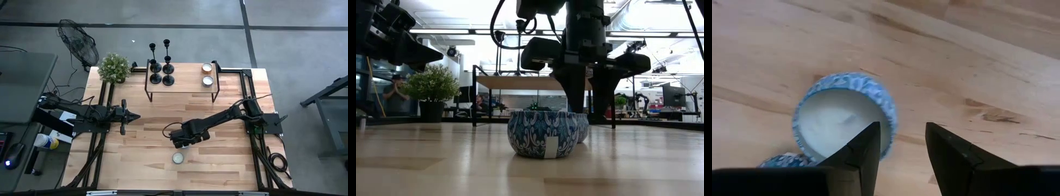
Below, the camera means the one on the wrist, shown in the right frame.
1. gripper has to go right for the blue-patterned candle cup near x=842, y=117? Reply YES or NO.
NO
